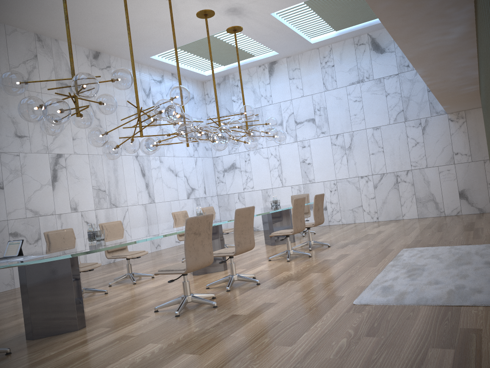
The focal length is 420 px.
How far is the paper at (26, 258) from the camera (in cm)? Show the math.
Opposite edges: (5, 261), (47, 255)
True size ~ 37.3 cm
Size in the image = sqrt((47 - 5)**2 + (261 - 255)**2) = 42 px
Distance from the camera = focal length * true size / size in the image = 420 * 37.3 / 42 = 373.0 cm
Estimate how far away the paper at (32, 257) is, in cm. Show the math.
Opposite edges: (13, 259), (46, 255)
True size ~ 29.8 cm
Size in the image = sqrt((46 - 13)**2 + (259 - 255)**2) = 33 px
Distance from the camera = focal length * true size / size in the image = 420 * 29.8 / 33 = 379.3 cm
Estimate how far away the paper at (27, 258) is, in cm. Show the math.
Opposite edges: (2, 260), (46, 255)
True size ~ 39.7 cm
Size in the image = sqrt((46 - 2)**2 + (260 - 255)**2) = 44 px
Distance from the camera = focal length * true size / size in the image = 420 * 39.7 / 44 = 379.0 cm
